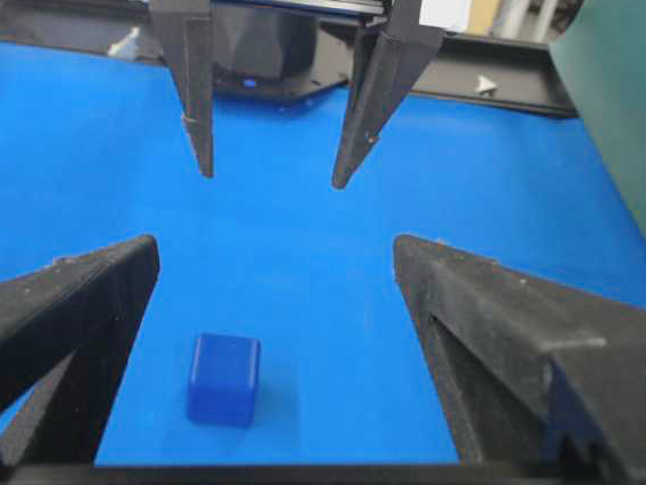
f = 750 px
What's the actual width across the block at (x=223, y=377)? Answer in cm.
3.9 cm

